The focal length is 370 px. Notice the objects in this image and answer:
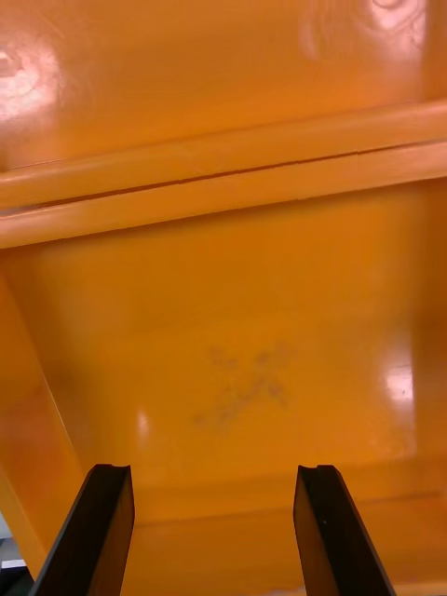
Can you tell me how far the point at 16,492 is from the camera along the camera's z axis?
22.6cm

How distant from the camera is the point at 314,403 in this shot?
27.9 cm

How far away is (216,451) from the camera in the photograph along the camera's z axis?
0.294m

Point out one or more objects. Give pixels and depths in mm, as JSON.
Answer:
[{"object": "bin", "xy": [233, 307], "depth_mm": 250}]

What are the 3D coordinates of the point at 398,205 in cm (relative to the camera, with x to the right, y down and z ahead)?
(11.4, -5.7, 22.7)

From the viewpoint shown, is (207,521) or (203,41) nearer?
(203,41)

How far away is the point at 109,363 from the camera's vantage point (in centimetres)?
26.6

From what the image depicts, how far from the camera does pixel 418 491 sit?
31.4cm

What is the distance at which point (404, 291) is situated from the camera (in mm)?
247

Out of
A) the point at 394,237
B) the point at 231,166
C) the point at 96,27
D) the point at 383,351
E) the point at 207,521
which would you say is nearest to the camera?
the point at 231,166

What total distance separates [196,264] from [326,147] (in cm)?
11.1

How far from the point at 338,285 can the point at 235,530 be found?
0.743 ft

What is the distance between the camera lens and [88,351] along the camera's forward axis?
26.2cm

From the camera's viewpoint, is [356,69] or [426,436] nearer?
[356,69]

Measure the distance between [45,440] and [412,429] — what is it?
0.923 ft

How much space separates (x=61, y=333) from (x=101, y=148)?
0.128 meters

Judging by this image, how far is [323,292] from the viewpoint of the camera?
0.247 m

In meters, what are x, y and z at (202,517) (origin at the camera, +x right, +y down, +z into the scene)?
(-0.011, 0.193, 0.321)
